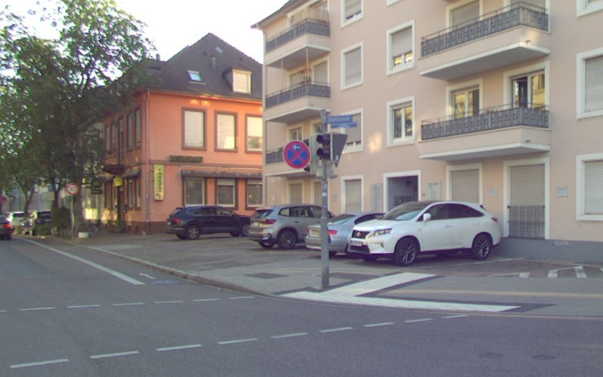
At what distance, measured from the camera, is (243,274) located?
15319 millimetres

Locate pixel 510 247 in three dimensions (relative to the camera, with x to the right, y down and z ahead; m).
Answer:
(6.25, 1.71, 17.45)

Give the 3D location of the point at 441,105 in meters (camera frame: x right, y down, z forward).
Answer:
(4.82, -2.75, 20.36)

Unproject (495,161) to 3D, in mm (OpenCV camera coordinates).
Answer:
(5980, -799, 18056)

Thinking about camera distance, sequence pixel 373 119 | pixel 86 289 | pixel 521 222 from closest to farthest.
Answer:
pixel 86 289, pixel 521 222, pixel 373 119

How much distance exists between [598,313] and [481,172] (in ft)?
33.1

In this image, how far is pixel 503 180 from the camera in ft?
58.5

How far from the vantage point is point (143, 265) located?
19.7 metres

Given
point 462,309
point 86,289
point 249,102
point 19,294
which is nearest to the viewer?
point 462,309

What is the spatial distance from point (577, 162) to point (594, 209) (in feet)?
4.28

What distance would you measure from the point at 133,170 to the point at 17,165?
56.0 ft

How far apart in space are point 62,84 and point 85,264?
18.4 meters

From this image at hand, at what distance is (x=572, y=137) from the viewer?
15.5 meters

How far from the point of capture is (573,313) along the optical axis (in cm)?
891

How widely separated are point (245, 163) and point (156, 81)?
298 inches

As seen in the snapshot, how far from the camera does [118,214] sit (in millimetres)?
42168

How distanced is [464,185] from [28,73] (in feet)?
79.5

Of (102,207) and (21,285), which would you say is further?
(102,207)

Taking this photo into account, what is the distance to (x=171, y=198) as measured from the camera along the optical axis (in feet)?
122

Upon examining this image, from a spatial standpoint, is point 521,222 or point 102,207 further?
point 102,207

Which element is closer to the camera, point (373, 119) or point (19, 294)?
point (19, 294)

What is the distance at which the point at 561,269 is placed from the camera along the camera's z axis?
13.9 metres

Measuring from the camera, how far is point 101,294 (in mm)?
12640
